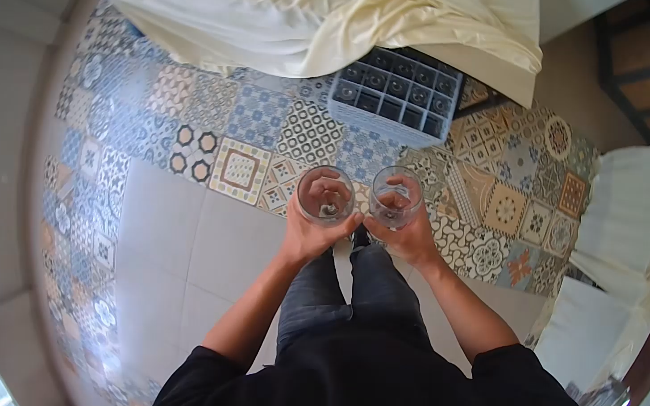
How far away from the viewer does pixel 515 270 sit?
141.3 centimetres

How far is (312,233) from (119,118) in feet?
5.873

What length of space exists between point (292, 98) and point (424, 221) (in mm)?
1122

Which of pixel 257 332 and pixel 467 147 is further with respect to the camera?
pixel 467 147

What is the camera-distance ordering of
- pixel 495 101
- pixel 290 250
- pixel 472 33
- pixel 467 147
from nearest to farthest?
pixel 290 250, pixel 472 33, pixel 495 101, pixel 467 147

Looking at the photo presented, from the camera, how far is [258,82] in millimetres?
1324

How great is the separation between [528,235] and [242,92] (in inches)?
75.72

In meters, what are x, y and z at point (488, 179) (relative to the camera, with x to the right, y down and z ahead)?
(0.930, -0.120, 1.359)

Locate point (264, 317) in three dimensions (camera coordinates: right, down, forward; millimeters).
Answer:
(-99, 189, 418)

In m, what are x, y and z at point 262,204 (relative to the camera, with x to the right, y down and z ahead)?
(-0.332, 0.009, 1.425)

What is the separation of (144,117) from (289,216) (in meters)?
1.560

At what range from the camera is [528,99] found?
2.003 ft

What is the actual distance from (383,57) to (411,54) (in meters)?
0.122

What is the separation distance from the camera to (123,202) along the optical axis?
56.96 inches

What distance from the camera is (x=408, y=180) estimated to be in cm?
41.5

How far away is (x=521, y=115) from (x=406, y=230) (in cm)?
153.8

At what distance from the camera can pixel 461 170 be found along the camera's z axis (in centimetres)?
135.9

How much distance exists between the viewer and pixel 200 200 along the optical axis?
4.701 feet

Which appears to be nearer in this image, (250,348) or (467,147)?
(250,348)

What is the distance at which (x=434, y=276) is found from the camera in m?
0.408

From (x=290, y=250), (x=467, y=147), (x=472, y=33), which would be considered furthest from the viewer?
(x=467, y=147)

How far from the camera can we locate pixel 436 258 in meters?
0.413

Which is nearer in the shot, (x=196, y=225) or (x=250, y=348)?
(x=250, y=348)
